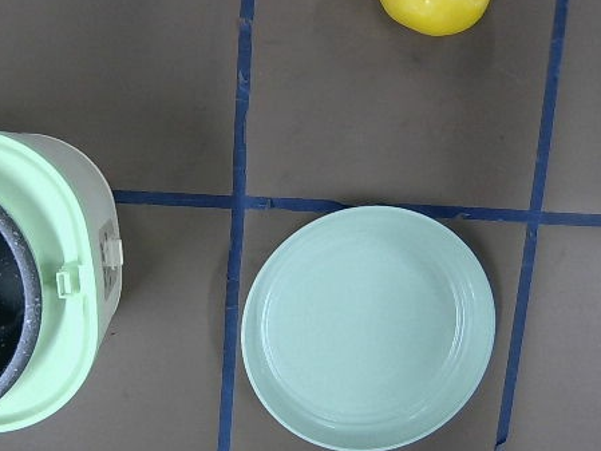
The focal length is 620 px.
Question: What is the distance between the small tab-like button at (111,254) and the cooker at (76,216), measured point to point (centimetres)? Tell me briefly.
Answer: That's roughly 7.5cm.

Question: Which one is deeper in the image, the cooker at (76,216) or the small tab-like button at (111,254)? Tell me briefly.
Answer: the small tab-like button

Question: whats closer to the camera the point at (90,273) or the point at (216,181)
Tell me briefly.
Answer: The point at (90,273) sits closer.

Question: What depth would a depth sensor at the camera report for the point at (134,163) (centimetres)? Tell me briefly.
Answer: About 46.5cm.

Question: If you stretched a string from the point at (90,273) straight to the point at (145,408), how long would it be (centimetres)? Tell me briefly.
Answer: They're about 22.6cm apart.

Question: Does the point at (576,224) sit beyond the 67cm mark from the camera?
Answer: No

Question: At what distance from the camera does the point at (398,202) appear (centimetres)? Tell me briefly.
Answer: 49.8cm.

